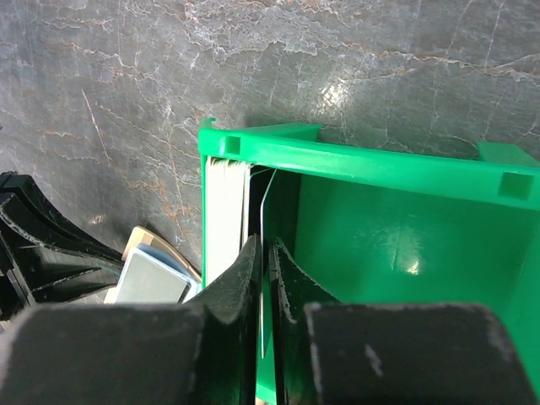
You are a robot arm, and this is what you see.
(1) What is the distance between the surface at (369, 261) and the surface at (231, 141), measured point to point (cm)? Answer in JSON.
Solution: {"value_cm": 11.5}
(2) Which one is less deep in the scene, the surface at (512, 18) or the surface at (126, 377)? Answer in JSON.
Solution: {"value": "surface at (126, 377)"}
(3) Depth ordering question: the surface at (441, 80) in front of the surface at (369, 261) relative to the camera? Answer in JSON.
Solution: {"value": true}
